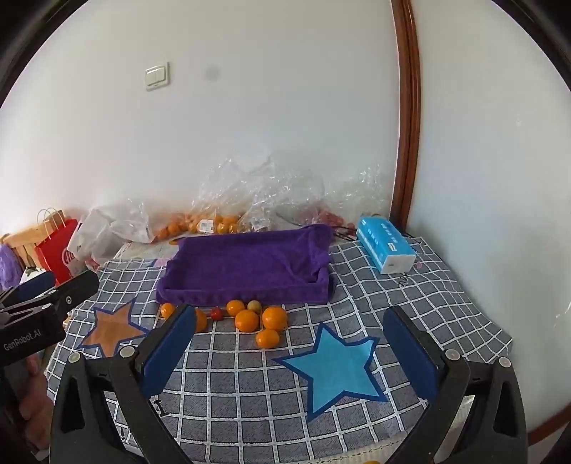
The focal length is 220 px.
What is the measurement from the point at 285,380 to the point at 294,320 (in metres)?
0.116

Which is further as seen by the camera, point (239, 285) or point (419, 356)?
point (239, 285)

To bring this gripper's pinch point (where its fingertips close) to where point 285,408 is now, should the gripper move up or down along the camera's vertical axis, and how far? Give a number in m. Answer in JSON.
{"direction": "down", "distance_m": 0.186}

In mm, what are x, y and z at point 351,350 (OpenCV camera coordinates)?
(96, 168, 307)

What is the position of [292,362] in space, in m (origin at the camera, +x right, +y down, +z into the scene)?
(0.003, 0.177, 0.293)

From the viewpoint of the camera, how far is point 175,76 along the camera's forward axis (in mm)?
457

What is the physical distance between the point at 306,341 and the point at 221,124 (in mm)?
608

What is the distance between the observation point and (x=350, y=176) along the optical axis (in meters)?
0.684

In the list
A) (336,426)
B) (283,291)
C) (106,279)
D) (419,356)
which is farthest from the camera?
(106,279)

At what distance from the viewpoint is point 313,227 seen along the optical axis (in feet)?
1.852

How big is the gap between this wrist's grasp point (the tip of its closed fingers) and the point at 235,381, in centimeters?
22.3

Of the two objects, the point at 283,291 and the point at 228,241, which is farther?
the point at 228,241

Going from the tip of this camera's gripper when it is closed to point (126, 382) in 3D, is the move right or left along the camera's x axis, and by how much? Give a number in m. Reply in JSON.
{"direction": "left", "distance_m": 0.055}

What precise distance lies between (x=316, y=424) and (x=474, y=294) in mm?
479

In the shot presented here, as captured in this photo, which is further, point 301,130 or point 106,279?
point 301,130

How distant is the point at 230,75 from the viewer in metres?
0.486

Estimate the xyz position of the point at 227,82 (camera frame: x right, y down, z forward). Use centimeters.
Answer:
(-18.2, -46.8, 49.7)

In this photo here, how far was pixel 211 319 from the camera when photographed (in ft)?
1.205

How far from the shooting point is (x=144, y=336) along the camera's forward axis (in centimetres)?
31.5

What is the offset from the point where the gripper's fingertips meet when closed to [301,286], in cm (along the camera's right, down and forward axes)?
(1.9, 4.1, 26.2)

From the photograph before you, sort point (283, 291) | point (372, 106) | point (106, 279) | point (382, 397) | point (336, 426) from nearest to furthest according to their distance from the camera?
point (336, 426) < point (382, 397) < point (283, 291) < point (106, 279) < point (372, 106)

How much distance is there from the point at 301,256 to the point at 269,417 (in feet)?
1.179

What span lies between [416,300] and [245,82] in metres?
0.706

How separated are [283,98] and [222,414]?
732 millimetres

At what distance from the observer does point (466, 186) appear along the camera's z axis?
0.412 meters

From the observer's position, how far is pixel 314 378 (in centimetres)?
27.0

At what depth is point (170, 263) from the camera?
44.3cm
